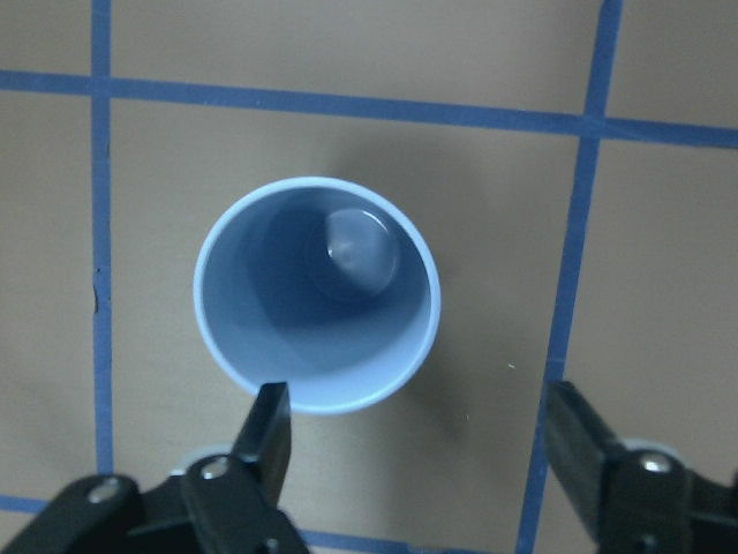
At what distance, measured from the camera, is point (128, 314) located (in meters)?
0.282

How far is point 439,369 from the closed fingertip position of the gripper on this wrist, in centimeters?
12.0

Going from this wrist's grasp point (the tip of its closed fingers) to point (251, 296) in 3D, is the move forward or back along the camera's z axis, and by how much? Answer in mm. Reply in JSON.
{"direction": "forward", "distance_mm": 42}

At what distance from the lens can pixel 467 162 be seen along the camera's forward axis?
257mm

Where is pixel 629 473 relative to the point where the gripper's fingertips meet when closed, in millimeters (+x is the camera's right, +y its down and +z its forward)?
(38, 0, -54)

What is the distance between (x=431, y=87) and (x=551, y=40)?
0.057m

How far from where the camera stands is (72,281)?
0.922ft

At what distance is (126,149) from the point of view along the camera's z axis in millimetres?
266

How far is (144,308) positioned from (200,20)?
145 mm

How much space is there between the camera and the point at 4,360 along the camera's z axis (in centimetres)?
29.2

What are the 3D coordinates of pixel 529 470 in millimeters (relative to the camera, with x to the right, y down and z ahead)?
(80, 103, 284)

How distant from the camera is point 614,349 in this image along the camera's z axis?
26.9 cm

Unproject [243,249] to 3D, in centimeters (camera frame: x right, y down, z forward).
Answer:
(-4.9, -0.9, 19.5)

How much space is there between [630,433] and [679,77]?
0.571 feet

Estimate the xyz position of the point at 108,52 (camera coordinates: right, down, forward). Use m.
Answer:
(-0.130, -0.107, 0.259)

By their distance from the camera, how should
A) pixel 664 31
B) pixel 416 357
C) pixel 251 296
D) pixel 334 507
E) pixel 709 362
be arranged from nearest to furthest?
1. pixel 416 357
2. pixel 251 296
3. pixel 664 31
4. pixel 709 362
5. pixel 334 507

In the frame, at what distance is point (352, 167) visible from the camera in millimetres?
261

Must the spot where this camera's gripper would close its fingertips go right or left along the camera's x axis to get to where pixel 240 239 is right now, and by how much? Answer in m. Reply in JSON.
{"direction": "left", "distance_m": 0.060}

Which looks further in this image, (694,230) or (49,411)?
(49,411)

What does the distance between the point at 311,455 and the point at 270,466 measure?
0.572 ft

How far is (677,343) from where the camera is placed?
26.7 centimetres

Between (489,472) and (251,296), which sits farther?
(489,472)

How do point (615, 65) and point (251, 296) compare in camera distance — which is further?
point (615, 65)

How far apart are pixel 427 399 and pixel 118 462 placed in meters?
0.175

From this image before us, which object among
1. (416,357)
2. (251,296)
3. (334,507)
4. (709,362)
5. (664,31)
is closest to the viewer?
(416,357)

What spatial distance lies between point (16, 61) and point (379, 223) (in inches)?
7.68

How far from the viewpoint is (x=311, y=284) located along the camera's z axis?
0.873 feet
